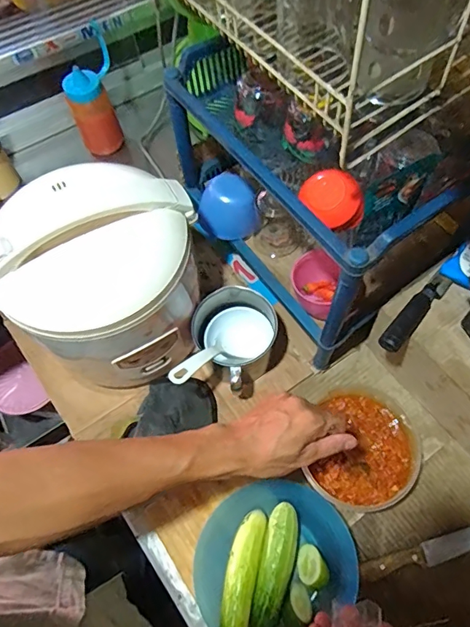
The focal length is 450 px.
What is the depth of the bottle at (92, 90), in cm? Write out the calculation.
Opposite edges: (90, 24), (113, 154)
Actual size ≈ 22.4 cm
Apparent size = sqrt((113 - 90)^2 + (154 - 24)^2) = 132 px
Depth = focal length * actual size / apparent size = 450 * 22.4 / 132 = 76.4 cm
